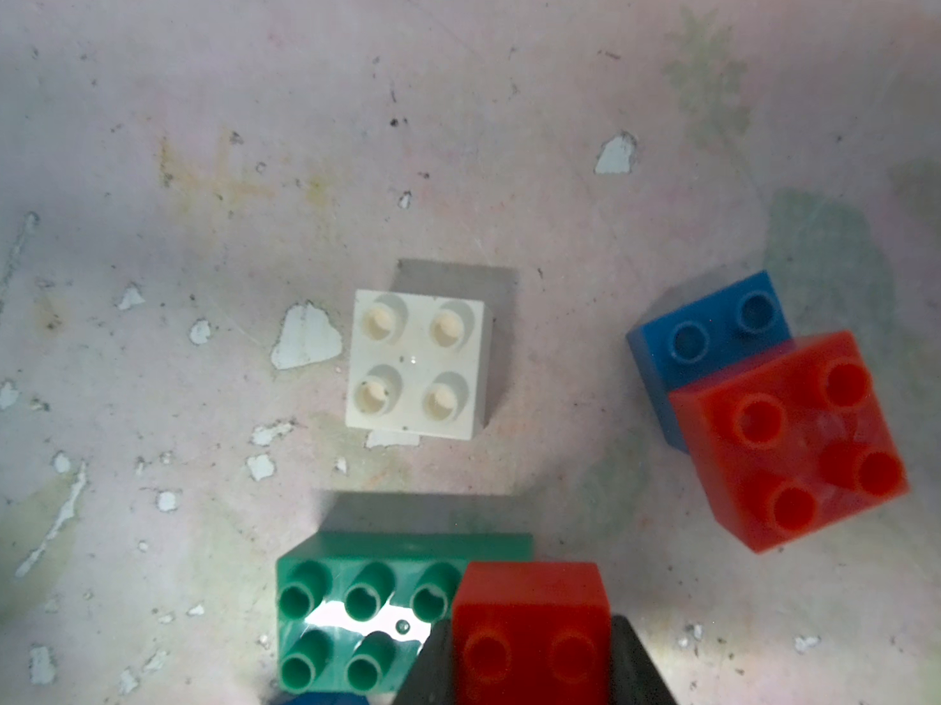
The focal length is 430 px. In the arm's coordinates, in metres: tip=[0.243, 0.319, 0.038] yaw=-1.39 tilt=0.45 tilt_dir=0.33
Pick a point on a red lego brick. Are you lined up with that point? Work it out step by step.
Red lego brick: at (530, 612)
Going straight down, the gripper lands at: (520, 631)
Gap right in the picture ≈ 0.003 m
Gap up in the picture ≈ 0.009 m
Picture right, in the arm's axes = (cos(yaw), sin(yaw)) = (cos(-1.39), sin(-1.39)) = (0.180, -0.984)
Picture up, in the arm's axes = (-sin(yaw), cos(yaw)) = (0.984, 0.180)
Move = gap right × picture right + gap up × picture up = 0.003 × (0.180, -0.984) + 0.009 × (0.984, 0.180) = (0.009, -0.001) m
Target = tip + move = (0.243, 0.319) + (0.009, -0.001) = (0.252, 0.318) m
Distance to move = √(0.009² + (-0.001)²) = 0.009 m
Lined up (within 0.02 m)? 0.009 < 0.02, so yes
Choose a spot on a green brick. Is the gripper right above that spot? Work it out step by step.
Green brick: at (364, 589)
Going straight down, the gripper lands at: (520, 631)
Gap right in the picture ≈ -0.040 m
Gap up in the picture ≈ 0.001 m
Picture right, in the arm's axes = (cos(yaw), sin(yaw)) = (cos(-1.39), sin(-1.39)) = (0.180, -0.984)
Picture up, in the arm's axes = (-sin(yaw), cos(yaw)) = (0.984, 0.180)
Move = gap right × picture right + gap up × picture up = -0.040 × (0.180, -0.984) + 0.001 × (0.984, 0.180) = (-0.006, 0.040) m
Target = tip + move = (0.243, 0.319) + (-0.006, 0.040) = (0.237, 0.359) m
Distance to move = √((-0.006)² + 0.040²) = 0.040 m
Lined up (within 0.02 m)? 0.040 ≥ 0.02, so no
